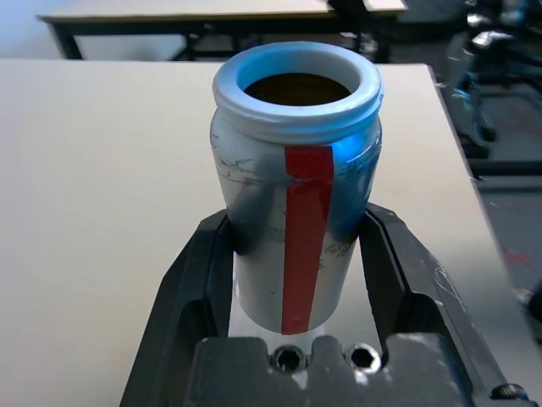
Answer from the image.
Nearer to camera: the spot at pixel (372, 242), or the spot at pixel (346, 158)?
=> spot at pixel (346, 158)
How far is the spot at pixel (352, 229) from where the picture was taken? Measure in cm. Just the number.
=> 10.8
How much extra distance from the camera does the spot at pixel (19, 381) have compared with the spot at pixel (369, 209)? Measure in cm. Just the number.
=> 10.5
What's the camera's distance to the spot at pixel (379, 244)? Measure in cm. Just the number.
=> 9.9
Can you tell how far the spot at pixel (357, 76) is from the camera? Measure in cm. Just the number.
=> 9.1
